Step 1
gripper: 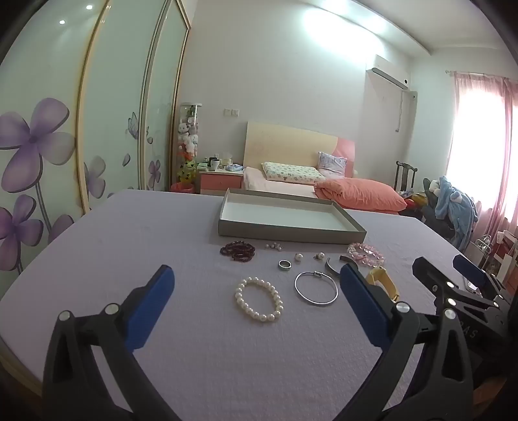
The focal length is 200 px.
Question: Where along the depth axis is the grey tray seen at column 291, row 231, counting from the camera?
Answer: around 38.1 cm

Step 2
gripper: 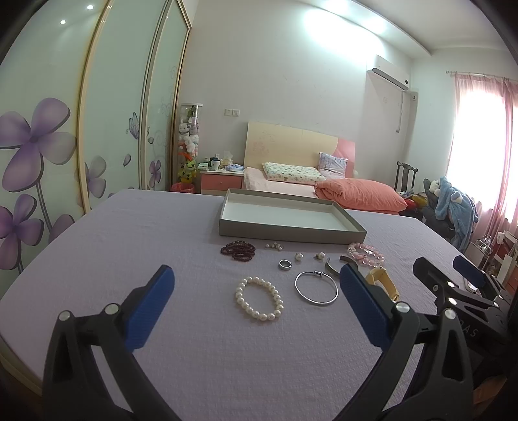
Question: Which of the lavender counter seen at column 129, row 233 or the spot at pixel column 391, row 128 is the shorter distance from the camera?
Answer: the lavender counter seen at column 129, row 233

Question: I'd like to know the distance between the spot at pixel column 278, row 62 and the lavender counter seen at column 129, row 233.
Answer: around 248.3 cm

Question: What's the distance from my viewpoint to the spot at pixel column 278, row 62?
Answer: around 190.8 cm

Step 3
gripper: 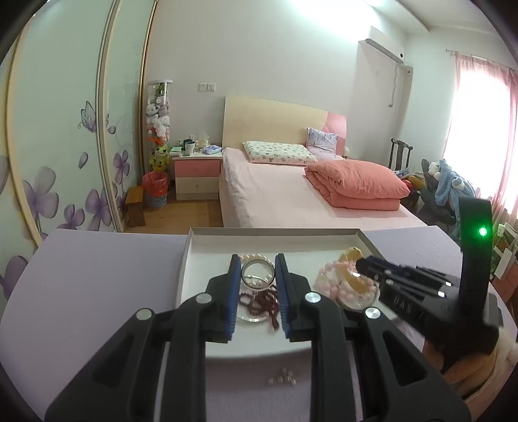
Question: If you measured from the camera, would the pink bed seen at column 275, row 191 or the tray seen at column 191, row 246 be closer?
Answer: the tray

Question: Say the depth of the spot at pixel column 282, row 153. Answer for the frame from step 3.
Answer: around 176.6 cm

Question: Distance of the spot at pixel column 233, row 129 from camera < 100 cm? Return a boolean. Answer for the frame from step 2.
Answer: false

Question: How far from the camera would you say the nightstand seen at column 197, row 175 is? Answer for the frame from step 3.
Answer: around 177.0 cm

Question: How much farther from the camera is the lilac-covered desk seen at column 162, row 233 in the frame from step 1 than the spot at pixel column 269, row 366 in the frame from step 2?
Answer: 19.8 cm

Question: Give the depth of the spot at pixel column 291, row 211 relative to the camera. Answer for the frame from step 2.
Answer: around 53.9 cm

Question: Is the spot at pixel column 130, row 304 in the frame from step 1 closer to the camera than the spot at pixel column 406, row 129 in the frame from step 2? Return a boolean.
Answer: true

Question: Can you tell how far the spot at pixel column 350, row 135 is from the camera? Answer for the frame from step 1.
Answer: around 238.4 cm

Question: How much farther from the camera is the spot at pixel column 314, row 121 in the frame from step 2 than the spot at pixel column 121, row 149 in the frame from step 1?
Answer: 122.9 cm

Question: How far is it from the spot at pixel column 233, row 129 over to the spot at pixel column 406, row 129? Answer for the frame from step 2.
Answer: around 280.4 cm

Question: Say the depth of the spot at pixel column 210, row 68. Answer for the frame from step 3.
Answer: around 156.4 cm

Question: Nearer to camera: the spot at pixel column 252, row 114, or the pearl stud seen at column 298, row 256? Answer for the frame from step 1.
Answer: the pearl stud seen at column 298, row 256

